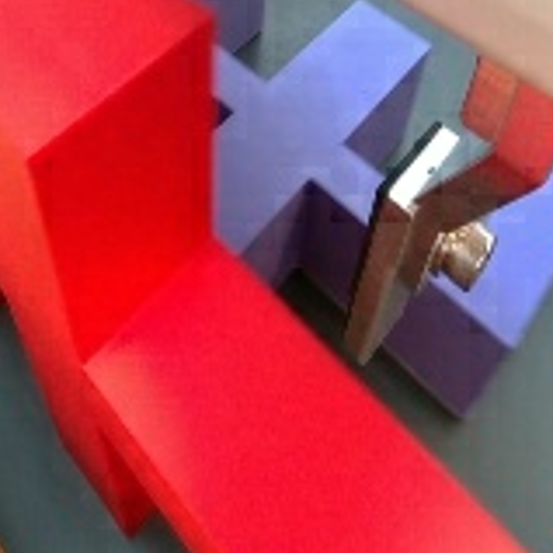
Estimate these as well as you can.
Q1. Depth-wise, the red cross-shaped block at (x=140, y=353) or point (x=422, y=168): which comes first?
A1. the red cross-shaped block at (x=140, y=353)

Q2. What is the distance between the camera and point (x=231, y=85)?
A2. 0.18 metres

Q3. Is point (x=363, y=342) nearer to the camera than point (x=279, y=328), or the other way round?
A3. point (x=279, y=328)

